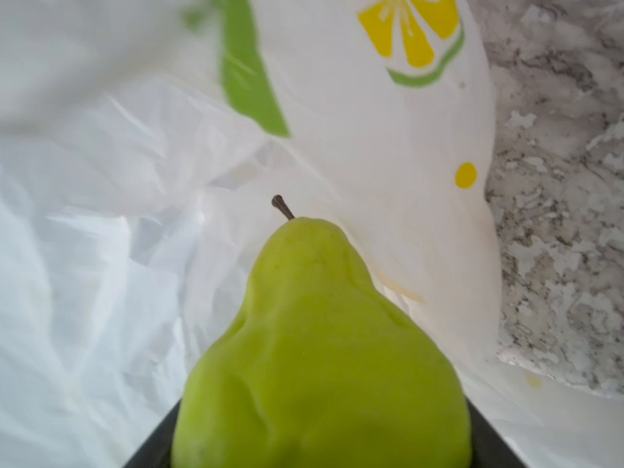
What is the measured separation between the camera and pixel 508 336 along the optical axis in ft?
0.660

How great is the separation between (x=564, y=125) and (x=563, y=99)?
0.55 inches

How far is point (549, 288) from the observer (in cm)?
18.5

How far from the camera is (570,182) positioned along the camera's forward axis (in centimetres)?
17.7

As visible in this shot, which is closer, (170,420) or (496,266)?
(170,420)

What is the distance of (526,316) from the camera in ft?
0.634

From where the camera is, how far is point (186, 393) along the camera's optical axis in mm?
72

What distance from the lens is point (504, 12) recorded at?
0.665 feet

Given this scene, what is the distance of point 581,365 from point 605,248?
5.9 centimetres

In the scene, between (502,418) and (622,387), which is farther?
(502,418)

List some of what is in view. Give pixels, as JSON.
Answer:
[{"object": "green pear", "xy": [319, 373]}]

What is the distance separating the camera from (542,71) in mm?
188

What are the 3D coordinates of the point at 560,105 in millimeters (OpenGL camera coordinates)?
(142, 69, -181)

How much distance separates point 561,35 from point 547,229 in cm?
10.4

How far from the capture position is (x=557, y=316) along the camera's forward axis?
0.598 feet

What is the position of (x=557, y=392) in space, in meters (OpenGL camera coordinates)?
(0.137, -0.082, -0.182)

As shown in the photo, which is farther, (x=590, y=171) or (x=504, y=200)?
(x=504, y=200)

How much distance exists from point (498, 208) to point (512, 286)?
0.046m
